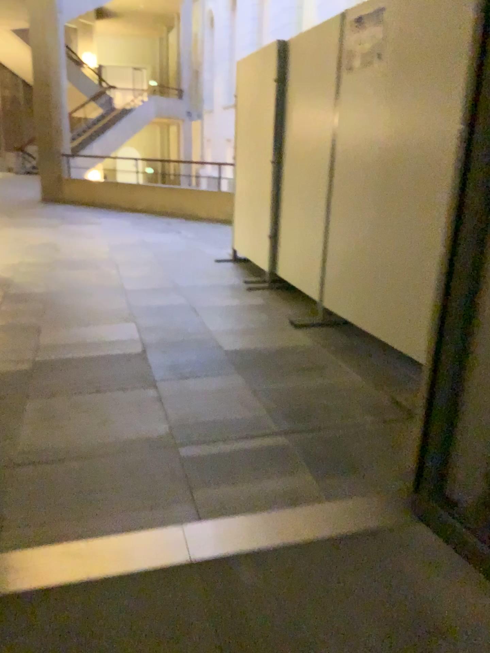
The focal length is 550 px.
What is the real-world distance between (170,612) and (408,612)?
0.61 meters

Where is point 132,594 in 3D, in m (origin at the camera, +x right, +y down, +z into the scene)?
(-0.29, 0.72, 1.44)

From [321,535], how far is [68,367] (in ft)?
5.74

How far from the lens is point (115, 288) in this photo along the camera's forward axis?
14.8 ft

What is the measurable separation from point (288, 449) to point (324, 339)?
1416mm

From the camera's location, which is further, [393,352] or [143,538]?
[393,352]

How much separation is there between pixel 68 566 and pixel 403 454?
1282 mm

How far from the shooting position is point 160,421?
2371 millimetres

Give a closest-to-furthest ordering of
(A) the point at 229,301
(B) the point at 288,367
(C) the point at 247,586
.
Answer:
(C) the point at 247,586, (B) the point at 288,367, (A) the point at 229,301

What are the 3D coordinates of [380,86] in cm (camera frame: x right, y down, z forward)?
(73, -124, 292)

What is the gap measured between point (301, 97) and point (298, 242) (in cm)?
104

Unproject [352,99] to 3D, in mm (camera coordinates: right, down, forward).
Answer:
(634, -1288, 3211)

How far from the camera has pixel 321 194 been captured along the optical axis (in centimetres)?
369

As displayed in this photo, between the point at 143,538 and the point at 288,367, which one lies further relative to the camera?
the point at 288,367

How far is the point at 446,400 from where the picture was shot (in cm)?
165

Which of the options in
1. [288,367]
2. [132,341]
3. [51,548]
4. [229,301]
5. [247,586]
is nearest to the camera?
[247,586]

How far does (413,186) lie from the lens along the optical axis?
2.70 m

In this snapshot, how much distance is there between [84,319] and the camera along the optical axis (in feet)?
12.2

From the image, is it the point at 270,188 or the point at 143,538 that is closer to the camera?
the point at 143,538

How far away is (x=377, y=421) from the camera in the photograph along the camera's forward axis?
7.98ft

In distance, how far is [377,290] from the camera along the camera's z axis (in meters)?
3.09

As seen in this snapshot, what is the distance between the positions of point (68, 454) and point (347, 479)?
3.45ft

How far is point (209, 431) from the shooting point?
7.56ft
